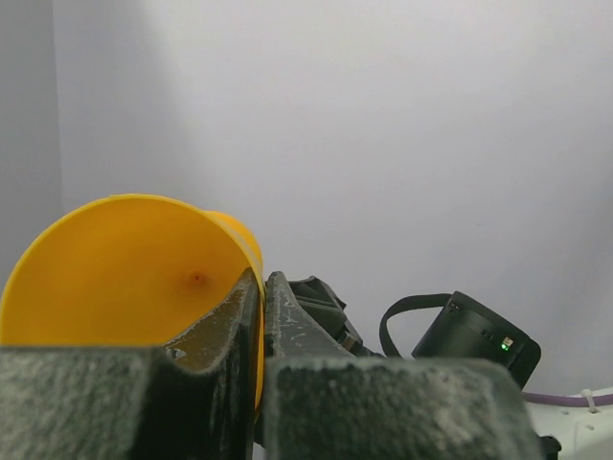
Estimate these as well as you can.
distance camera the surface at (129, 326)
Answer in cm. 17.0cm.
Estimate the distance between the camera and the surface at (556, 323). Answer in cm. The camera is 59.2cm from the surface at (556, 323).
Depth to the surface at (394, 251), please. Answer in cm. Roughly 62.4cm from the viewpoint.
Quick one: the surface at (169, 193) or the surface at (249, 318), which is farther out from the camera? The surface at (169, 193), it's more distant.
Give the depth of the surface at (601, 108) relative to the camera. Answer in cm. Looks like 54.4cm.
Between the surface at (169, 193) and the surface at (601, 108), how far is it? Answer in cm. About 63.3cm.
